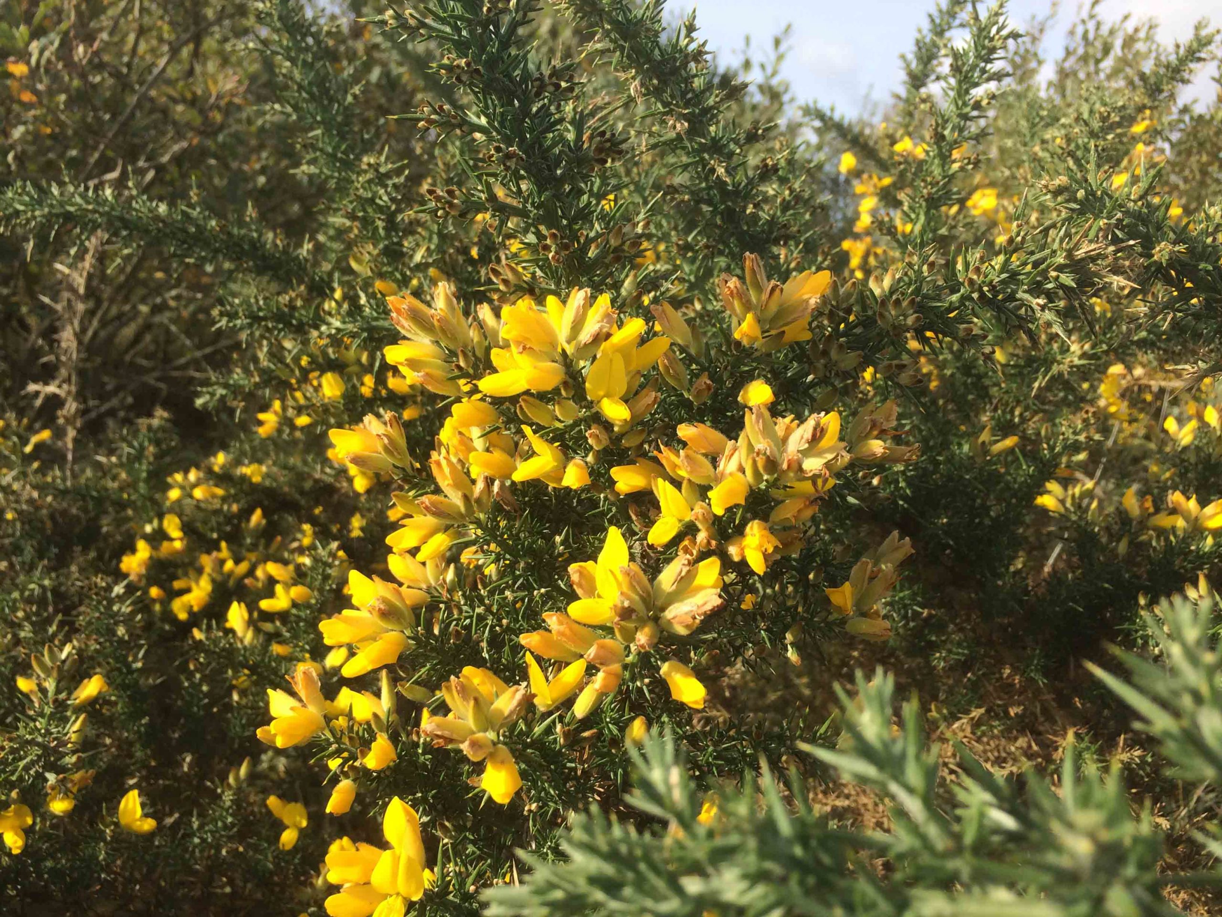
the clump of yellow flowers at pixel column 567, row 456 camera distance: 23 cm.
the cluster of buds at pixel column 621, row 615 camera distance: 19 cm.
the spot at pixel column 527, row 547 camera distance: 23 cm.
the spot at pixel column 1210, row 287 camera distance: 24 cm.
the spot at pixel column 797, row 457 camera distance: 20 cm.
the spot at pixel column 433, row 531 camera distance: 23 cm.
